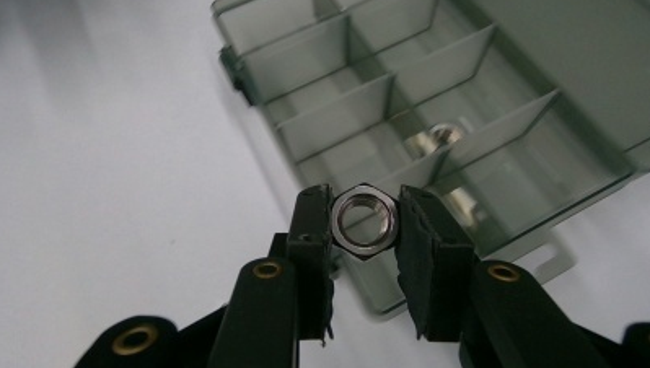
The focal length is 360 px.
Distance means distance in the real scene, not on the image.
1. Find the distance between the point at (142, 62) and the point at (329, 56). No need to be exact. Don't use digits.
Fourteen centimetres
2. Say the depth of the point at (329, 56). No need to be exact. Don't use digits.
Twenty-two centimetres
3. How far does the point at (505, 82) lie from the point of view of this shot? No need to be exact. Don't use digits.
Twenty centimetres
4. Check whether the distance from the camera to the point at (584, 253) exceeds 30 centimetres.
Nope
